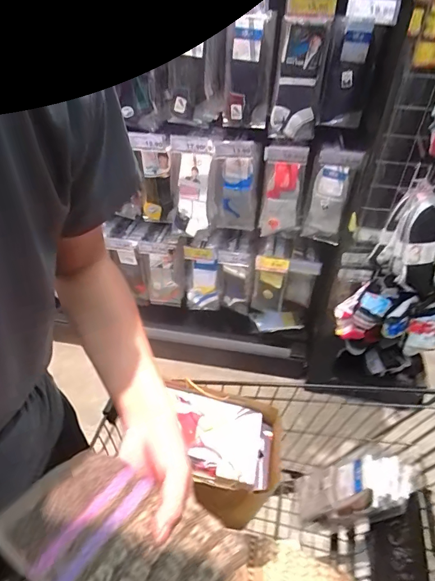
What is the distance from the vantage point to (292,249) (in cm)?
136.7

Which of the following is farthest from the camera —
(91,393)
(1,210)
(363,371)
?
(363,371)

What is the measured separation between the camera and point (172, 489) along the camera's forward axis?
0.385m

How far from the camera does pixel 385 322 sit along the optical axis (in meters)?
1.156

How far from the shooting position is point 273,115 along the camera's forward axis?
1003 mm

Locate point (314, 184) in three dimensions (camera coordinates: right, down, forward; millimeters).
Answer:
(271, -297, 1121)

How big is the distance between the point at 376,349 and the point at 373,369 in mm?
85

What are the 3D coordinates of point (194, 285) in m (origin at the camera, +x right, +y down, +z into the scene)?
(-0.083, -0.019, 1.447)

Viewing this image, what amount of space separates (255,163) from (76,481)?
0.939m

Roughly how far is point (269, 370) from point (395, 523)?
2.859 ft

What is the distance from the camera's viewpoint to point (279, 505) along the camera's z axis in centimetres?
88.4

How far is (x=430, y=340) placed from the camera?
1131mm

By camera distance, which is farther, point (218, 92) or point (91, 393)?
point (218, 92)

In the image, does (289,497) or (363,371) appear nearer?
(289,497)

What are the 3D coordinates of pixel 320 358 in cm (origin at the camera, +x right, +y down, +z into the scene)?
(38.4, 25.3, 149.2)

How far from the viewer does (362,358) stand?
4.653ft

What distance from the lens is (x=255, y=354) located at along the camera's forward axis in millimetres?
1589

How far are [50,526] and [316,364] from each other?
4.149ft

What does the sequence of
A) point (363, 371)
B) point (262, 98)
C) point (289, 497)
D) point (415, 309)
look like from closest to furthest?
point (289, 497) < point (262, 98) < point (415, 309) < point (363, 371)

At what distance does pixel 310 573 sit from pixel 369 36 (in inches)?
45.11

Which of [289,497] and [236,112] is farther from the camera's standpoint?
[236,112]

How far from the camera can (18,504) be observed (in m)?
0.352

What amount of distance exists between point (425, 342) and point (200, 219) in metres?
0.731
